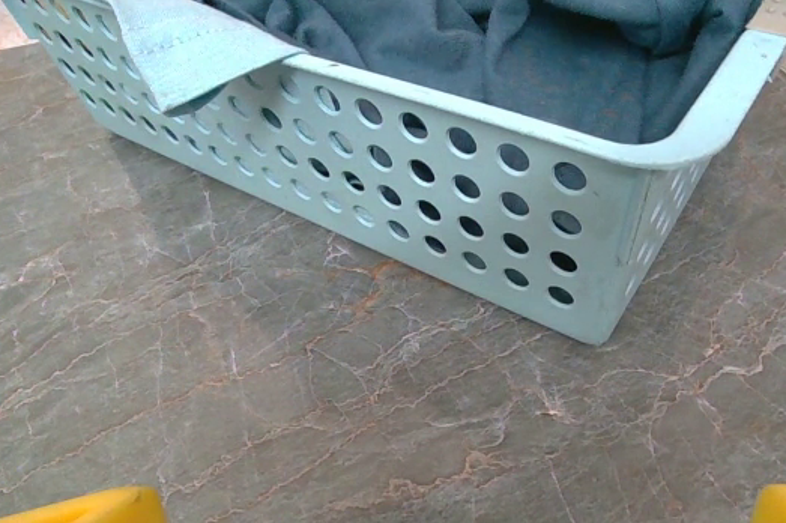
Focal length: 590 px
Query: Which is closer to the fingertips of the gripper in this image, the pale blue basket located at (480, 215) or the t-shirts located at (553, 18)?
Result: the pale blue basket
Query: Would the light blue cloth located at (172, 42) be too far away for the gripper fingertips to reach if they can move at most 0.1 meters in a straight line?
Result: yes
